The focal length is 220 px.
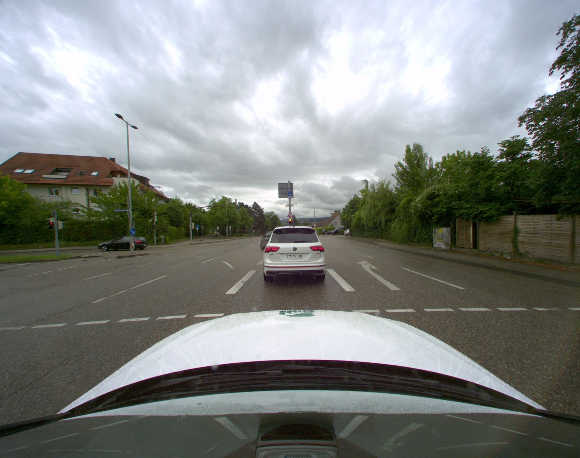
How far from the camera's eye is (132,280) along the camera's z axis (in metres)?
7.52

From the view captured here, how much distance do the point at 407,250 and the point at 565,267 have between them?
7094mm

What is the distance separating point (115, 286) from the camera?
21.7 ft

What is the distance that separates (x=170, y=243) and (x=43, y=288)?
26.7m

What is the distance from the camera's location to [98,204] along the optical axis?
27718 mm

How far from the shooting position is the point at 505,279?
21.2ft

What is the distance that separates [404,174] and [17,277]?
77.5 feet

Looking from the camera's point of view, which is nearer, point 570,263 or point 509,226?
point 570,263

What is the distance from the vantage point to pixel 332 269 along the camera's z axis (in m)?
8.25

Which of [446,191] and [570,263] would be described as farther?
[446,191]

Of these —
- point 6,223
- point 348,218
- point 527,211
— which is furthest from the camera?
point 348,218

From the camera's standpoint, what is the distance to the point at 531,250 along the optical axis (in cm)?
921

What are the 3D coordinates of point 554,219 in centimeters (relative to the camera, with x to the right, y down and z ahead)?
(1003, -31, 837)

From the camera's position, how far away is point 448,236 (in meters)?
13.4

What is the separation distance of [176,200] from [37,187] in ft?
67.2

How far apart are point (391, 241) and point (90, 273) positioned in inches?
925

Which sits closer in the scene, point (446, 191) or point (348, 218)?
point (446, 191)

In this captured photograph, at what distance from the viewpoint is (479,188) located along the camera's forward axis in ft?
44.8

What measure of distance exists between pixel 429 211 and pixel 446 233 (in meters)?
1.65

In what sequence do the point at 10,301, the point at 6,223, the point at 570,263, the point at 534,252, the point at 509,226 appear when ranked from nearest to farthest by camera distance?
the point at 10,301, the point at 570,263, the point at 534,252, the point at 509,226, the point at 6,223

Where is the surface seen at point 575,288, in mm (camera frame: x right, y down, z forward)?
(7259, 1546, 5599)

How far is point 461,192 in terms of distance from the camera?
12.7 m

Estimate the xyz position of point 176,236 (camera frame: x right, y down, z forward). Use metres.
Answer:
(-21.49, 1.56, 39.55)
